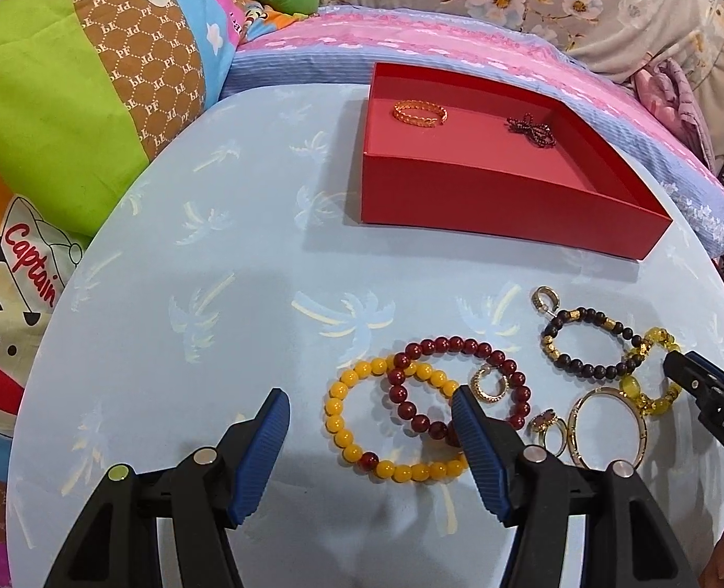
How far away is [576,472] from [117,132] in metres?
0.380

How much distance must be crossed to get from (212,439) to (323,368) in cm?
6.2

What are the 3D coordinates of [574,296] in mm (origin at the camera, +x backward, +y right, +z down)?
(-173, 136, 0)

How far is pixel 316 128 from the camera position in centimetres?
28.0

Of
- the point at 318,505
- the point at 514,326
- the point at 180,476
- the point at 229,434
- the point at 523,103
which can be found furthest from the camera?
the point at 523,103

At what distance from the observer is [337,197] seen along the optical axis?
21.5 cm

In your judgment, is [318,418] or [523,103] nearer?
[318,418]

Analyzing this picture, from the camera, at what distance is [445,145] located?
268 millimetres

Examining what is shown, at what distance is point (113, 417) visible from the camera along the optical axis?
118 millimetres

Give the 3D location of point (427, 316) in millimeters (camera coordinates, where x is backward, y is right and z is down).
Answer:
(-162, 33, 11)

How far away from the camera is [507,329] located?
0.521 feet

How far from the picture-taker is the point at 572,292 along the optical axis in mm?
175

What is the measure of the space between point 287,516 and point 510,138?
37.9 centimetres

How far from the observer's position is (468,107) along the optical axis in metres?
0.329

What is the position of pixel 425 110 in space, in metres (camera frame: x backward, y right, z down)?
(-0.319, 0.071, -0.211)

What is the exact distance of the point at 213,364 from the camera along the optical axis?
141 mm

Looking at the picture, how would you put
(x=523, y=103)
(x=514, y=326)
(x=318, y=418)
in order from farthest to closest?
1. (x=523, y=103)
2. (x=514, y=326)
3. (x=318, y=418)

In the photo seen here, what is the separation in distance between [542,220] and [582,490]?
16.8 cm

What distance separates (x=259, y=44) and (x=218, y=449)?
630 millimetres

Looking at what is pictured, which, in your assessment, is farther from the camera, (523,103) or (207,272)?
(523,103)

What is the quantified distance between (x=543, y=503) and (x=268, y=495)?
104mm

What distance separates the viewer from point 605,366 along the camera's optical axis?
0.478ft

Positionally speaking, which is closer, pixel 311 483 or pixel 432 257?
pixel 311 483
